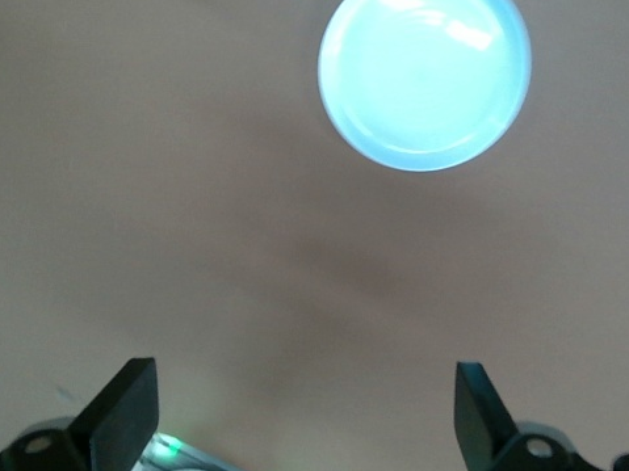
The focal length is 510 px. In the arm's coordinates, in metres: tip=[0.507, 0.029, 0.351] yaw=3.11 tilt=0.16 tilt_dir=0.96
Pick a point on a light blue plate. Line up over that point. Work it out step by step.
Light blue plate: pixel (424, 57)
Spot straight below the gripper: (359, 165)
Offset right in the image ≈ 0.060 m
Offset up in the image ≈ 0.101 m
Image right, in the arm's axes = (cos(yaw), sin(yaw)) = (cos(3.11), sin(3.11)) = (-1.000, 0.032)
Image up, in the arm's axes = (-sin(yaw), cos(yaw)) = (-0.032, -1.000)
Move = offset right × image right + offset up × image up = 0.060 × (-1.000, 0.032) + 0.101 × (-0.032, -1.000) = (-0.063, -0.099) m
Goal = tip + move = (0.507, 0.029) + (-0.063, -0.099) = (0.444, -0.070) m
Distance to move = √((-0.063)² + (-0.099)²) = 0.117 m
Lined up before the move (within 0.02 m)? 0.117 ≥ 0.02, so no
